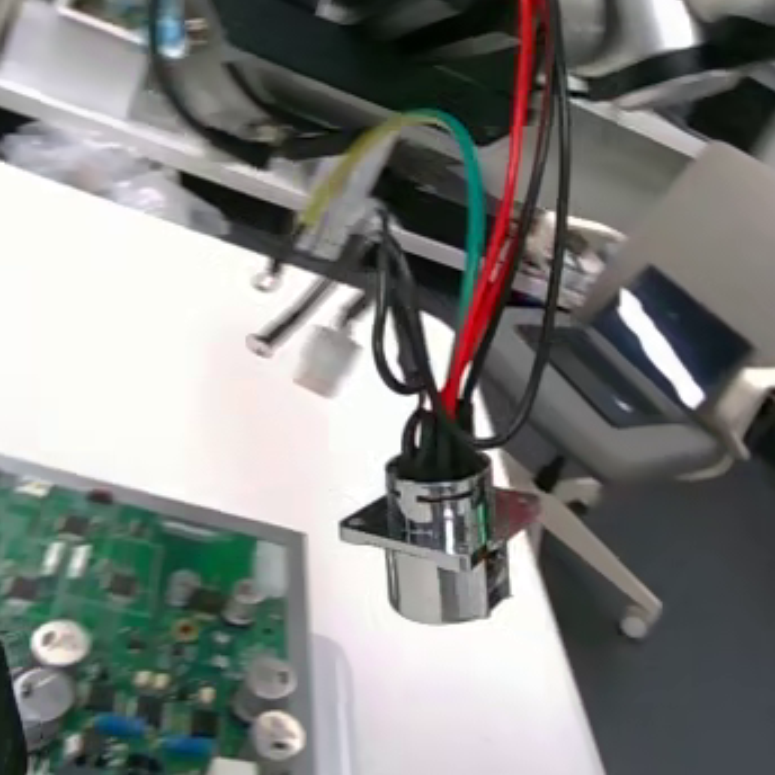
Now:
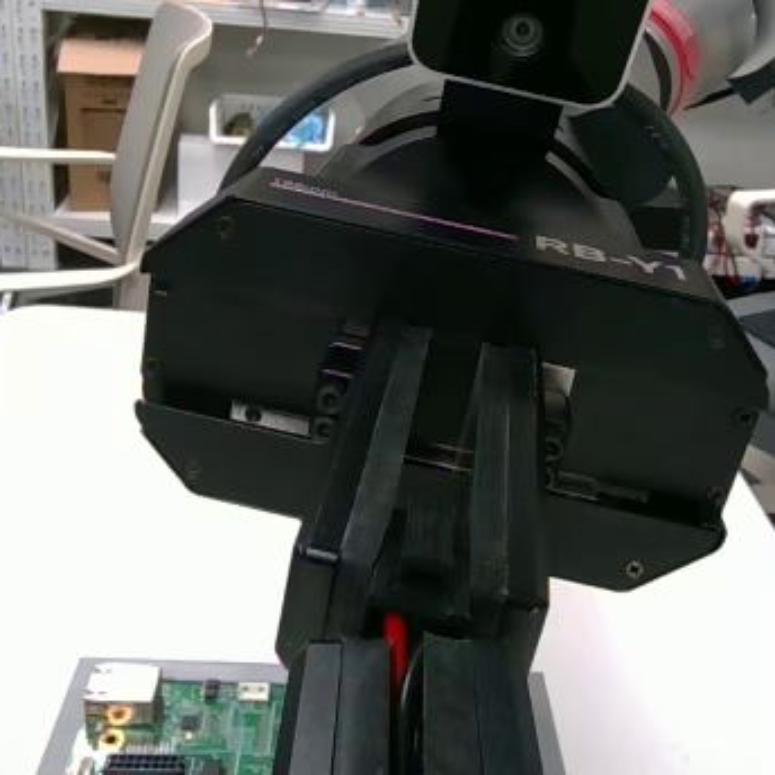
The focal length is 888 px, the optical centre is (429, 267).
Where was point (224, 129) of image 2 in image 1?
[73, 3]
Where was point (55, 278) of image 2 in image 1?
out of view
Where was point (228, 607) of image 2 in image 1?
out of view
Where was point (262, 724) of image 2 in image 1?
[37, 516]
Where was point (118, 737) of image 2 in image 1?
out of view
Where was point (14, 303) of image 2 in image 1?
out of view
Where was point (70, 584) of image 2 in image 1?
out of view
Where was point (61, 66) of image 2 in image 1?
out of view
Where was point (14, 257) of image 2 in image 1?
out of view
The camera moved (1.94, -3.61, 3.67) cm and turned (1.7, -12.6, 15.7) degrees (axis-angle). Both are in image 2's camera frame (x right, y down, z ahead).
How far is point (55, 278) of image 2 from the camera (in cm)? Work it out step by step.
Match in image 1: out of view, so can't triangulate
Estimated depth ≈ 109.9 cm
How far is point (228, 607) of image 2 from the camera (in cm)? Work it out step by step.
Match in image 1: out of view, so can't triangulate
Estimated depth ≈ 57.4 cm
